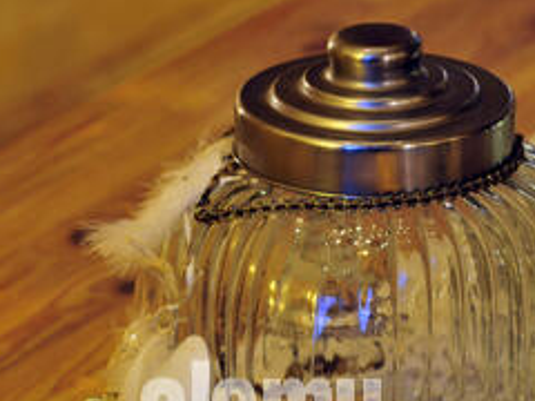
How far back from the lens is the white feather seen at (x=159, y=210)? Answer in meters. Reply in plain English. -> From the lens, the white feather seen at (x=159, y=210) is about 1.182 m away.
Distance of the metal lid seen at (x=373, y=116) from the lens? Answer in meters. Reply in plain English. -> The depth of the metal lid seen at (x=373, y=116) is 1.084 m.
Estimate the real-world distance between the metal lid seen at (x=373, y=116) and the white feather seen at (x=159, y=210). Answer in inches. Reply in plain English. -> The vector from the metal lid seen at (x=373, y=116) to the white feather seen at (x=159, y=210) has a length of 5.4 in.
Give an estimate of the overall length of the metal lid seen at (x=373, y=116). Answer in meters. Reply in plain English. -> The longest side of the metal lid seen at (x=373, y=116) is approximately 0.114 m.
